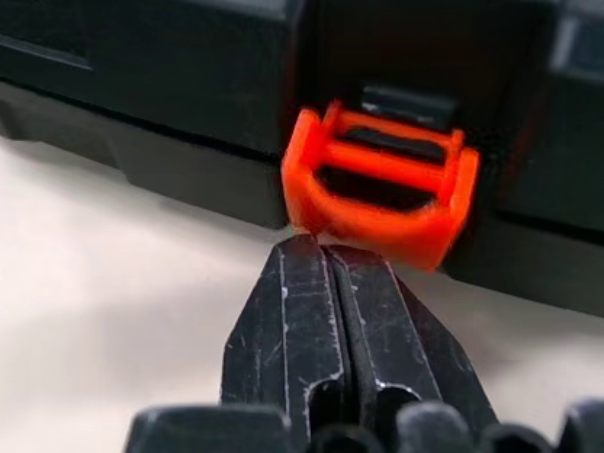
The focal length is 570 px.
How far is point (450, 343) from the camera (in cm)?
7.0
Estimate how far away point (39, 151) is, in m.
0.146
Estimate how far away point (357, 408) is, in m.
0.062
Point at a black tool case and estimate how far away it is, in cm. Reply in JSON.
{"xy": [147, 34], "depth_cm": 9.0}
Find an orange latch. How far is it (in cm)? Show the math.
Pixel: (363, 148)
Endpoints: (286, 151), (469, 207)
Apparent span = sqrt((469 - 286)^2 + (207 - 151)^2) = 191 px
Physical span: about 2.8 cm
Depth = focal length * physical span / apparent span = 570 * 2.8 / 191 = 8.4 cm
